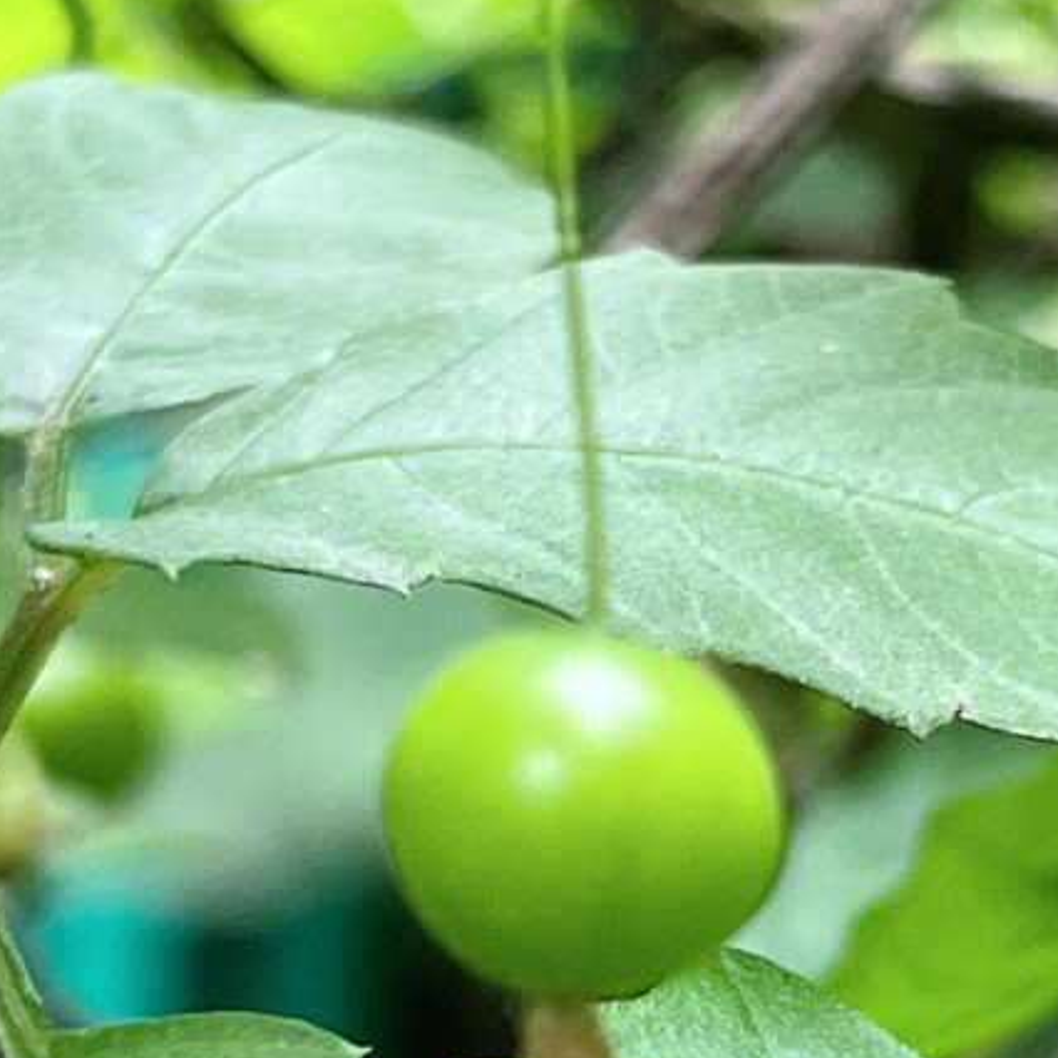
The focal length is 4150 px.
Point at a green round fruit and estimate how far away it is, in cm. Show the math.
Location: (577, 810)
Opposite edges: (386, 778), (776, 843)
Apparent span = sqrt((776 - 386)^2 + (843 - 778)^2) = 395 px
Real span: about 1.2 cm
Distance = focal length * real span / apparent span = 4150 * 1.2 / 395 = 12.6 cm
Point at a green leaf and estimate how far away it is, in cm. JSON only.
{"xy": [815, 510], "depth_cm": 14.5}
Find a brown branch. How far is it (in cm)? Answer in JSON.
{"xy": [840, 36], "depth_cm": 21.5}
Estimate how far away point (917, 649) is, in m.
0.140
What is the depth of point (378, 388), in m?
0.150
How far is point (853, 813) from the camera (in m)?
0.253
